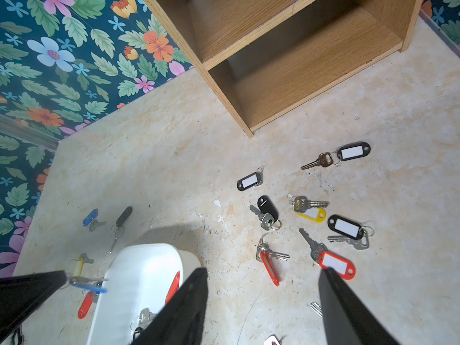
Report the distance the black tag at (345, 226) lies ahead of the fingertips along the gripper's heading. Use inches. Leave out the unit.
5.8
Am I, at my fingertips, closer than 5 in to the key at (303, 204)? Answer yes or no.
No.
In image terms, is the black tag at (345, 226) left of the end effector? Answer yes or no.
No.
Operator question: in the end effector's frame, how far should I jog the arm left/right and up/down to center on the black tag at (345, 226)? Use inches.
right by 4.8 / down by 4.1
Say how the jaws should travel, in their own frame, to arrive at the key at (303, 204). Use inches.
right by 2.8 / down by 3.8 / forward by 7.5
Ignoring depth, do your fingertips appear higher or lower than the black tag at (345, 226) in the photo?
Lower.
